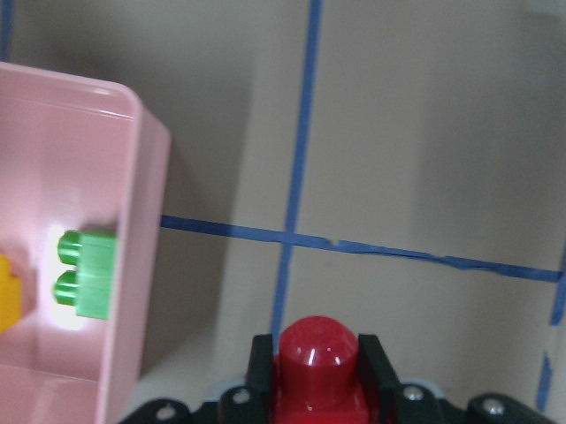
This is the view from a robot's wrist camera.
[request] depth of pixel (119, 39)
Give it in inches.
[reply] Roughly 12.5 in.
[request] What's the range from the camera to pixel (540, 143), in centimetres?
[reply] Roughly 33.2 cm.
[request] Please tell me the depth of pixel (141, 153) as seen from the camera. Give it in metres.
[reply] Roughly 0.238 m.
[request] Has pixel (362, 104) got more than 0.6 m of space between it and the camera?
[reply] Nope.
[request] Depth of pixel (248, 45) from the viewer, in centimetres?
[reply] Roughly 32.0 cm.
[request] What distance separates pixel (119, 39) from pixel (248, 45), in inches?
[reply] Roughly 3.9 in.
